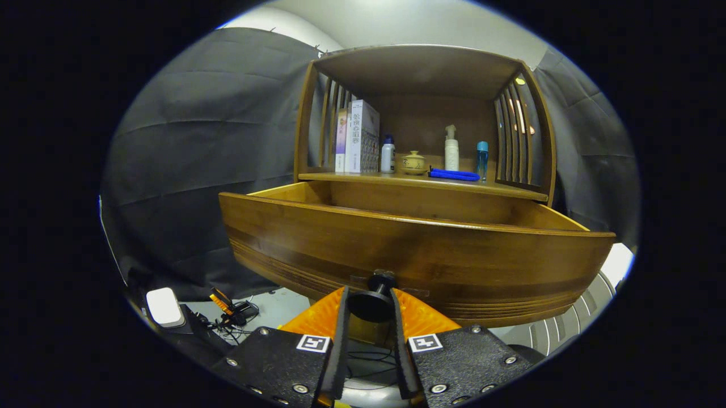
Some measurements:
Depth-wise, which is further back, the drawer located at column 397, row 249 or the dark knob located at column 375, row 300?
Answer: The drawer, it's more distant.
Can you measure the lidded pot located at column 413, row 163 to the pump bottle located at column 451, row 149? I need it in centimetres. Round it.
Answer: Around 13 centimetres, point to point.
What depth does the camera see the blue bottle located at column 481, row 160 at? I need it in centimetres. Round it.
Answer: Roughly 46 centimetres.
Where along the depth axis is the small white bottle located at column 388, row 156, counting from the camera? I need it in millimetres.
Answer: About 522 millimetres.
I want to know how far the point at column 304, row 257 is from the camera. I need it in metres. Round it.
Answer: About 0.18 metres.
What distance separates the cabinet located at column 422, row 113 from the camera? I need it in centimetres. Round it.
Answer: Estimated at 57 centimetres.
